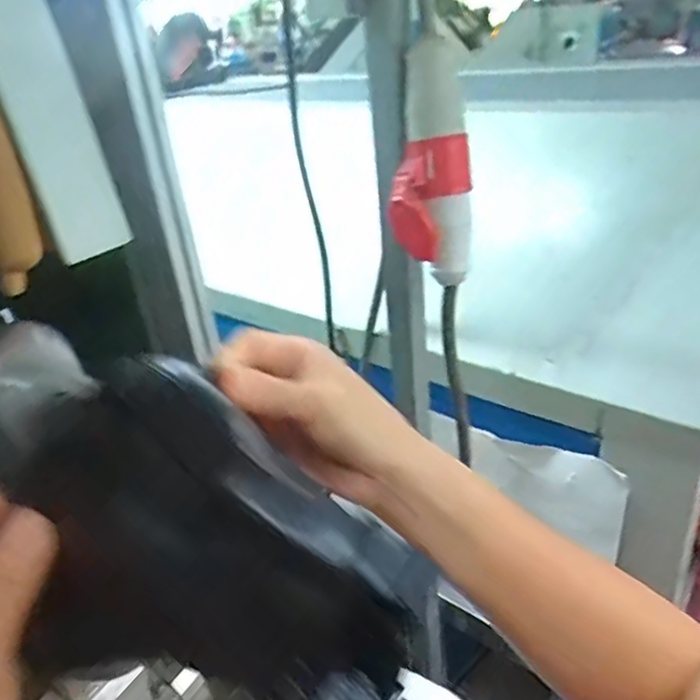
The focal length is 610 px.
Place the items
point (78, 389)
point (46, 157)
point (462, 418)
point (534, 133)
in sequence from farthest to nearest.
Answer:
1. point (534, 133)
2. point (462, 418)
3. point (46, 157)
4. point (78, 389)

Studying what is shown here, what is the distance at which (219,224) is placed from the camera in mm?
886

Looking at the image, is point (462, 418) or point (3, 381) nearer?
point (3, 381)

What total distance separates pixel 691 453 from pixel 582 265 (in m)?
0.765

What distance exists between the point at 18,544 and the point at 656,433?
1.974ft

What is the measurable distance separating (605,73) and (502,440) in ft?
1.917

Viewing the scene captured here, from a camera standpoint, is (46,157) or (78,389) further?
(46,157)

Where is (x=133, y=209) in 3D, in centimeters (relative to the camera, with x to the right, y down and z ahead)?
(-17.9, -11.6, 50.1)

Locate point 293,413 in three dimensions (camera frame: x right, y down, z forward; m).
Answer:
(-0.028, 0.031, 0.298)

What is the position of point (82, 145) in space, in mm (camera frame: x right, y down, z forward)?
(-148, -113, 336)

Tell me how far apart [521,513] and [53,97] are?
33.8 centimetres

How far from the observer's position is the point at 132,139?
45.4 cm

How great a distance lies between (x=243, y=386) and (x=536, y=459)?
543 mm

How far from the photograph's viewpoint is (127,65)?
42.8 centimetres

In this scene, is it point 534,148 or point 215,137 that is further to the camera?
point 534,148

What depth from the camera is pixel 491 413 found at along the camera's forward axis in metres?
0.755

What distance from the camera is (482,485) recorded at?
0.337m

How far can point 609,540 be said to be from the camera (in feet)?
2.425

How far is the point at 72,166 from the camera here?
0.333 meters

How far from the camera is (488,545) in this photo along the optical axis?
1.093 feet

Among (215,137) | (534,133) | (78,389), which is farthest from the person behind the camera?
(534,133)

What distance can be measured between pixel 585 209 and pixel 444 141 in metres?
0.677

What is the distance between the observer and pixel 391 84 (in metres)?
0.507
